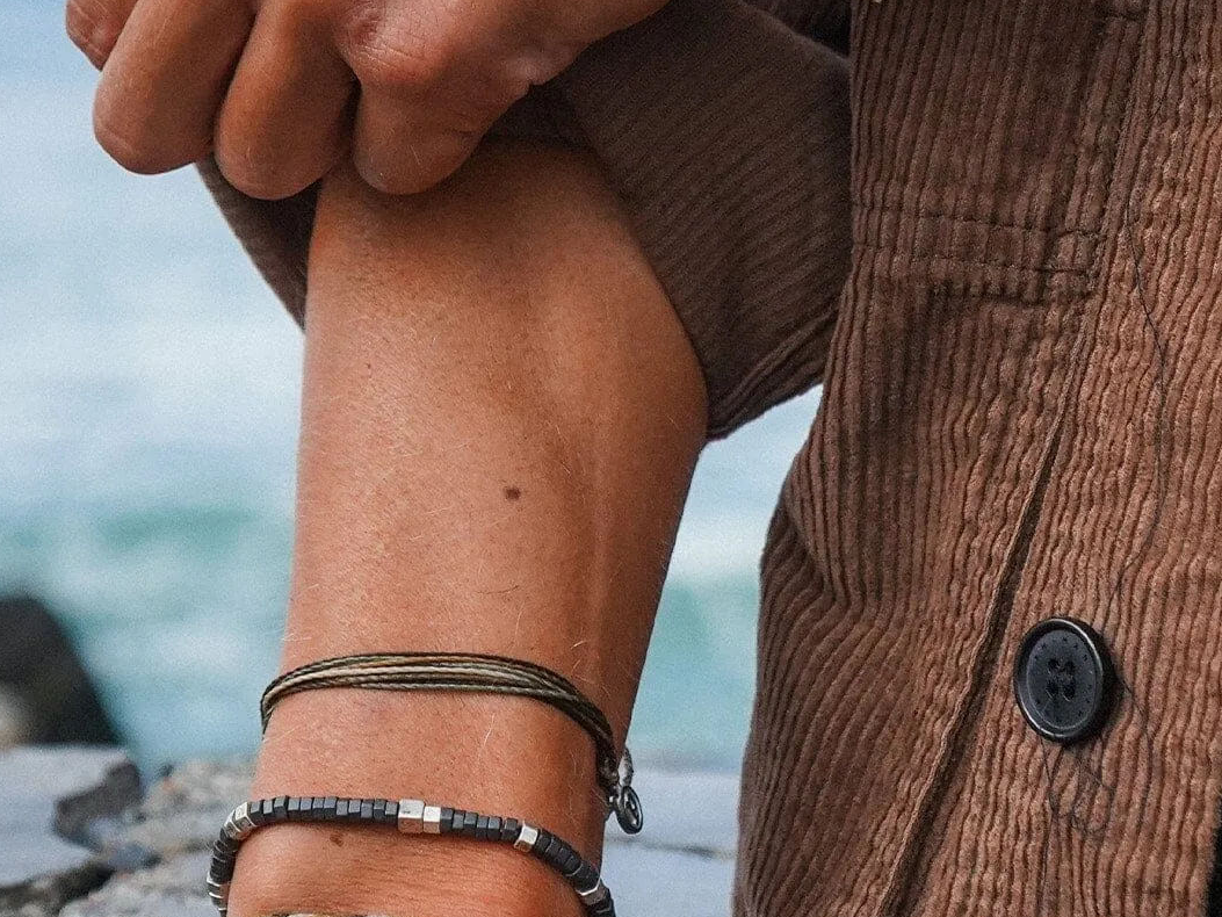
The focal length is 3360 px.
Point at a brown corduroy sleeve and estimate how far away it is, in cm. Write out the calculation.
Position in the image: (693, 170)
Endpoints: (247, 247), (844, 142)
Apparent size = sqrt((844 - 247)**2 + (247 - 142)**2) = 606 px
Actual size ~ 10.5 cm
Distance from the camera = focal length * actual size / apparent size = 3360 * 10.5 / 606 = 58.2 cm
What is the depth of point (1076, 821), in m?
0.541
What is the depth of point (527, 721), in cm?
55.3
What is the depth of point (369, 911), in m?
0.542
